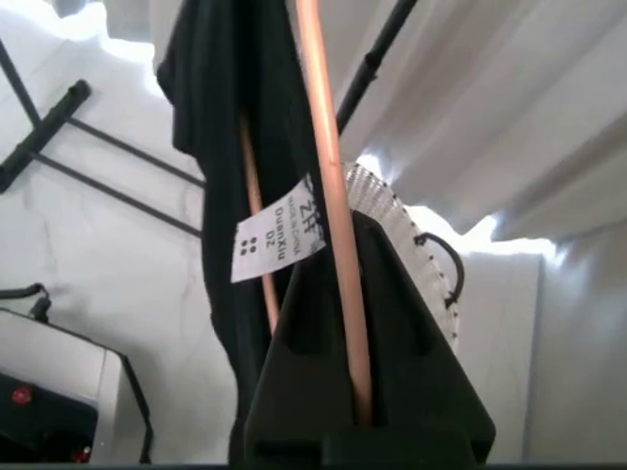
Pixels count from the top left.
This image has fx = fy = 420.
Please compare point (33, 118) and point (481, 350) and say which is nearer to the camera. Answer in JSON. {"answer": "point (33, 118)"}
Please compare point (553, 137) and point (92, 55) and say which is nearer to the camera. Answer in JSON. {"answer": "point (553, 137)"}
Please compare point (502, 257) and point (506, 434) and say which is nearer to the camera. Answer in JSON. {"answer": "point (506, 434)"}
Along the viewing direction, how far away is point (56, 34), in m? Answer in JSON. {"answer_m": 1.20}
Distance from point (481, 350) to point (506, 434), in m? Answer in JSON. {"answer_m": 0.24}
